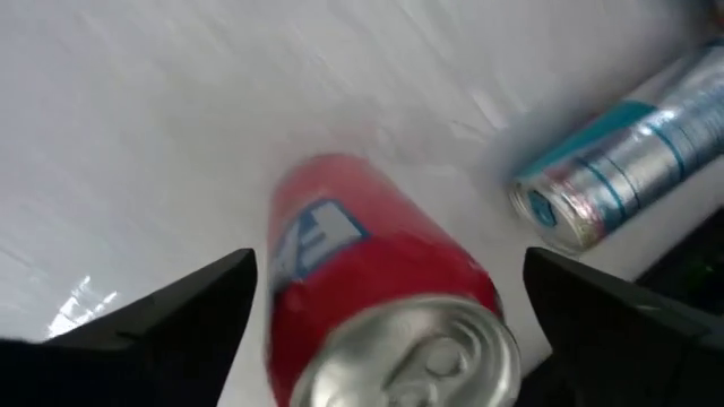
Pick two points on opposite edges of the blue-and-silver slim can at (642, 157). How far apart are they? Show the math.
Actual size ≈ 5.0 cm
Endpoints: (609, 110), (667, 191)
Size in the image = √((667 − 609)² + (191 − 110)²) = 100 px
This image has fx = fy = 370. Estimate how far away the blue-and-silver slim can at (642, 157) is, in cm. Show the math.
Depth = focal length × actual size ÷ size in the image = 370 × 5.0 ÷ 100 = 18.5 cm
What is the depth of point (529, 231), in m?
0.232
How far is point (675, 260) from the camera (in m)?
0.257
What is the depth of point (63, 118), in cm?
16.2
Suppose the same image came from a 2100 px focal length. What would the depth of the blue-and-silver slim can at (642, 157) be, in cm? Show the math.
Depth = focal length × actual size ÷ size in the image = 2100 × 5.0 ÷ 100 = 105.0 cm
